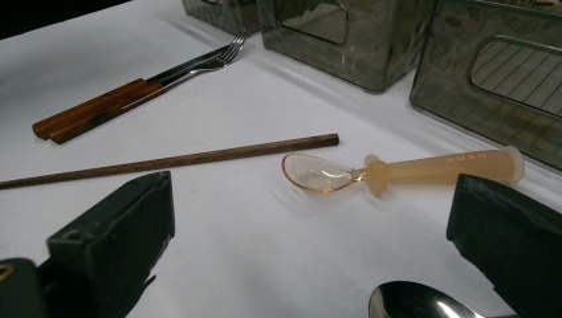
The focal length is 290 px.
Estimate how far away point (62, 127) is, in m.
0.235
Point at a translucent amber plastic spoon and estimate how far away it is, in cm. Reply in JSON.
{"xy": [321, 175], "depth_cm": 17.7}
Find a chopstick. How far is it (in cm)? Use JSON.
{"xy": [322, 141], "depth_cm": 19.6}
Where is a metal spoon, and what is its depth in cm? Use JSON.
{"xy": [403, 300], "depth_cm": 11.0}
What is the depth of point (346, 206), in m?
0.161
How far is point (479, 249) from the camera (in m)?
0.073
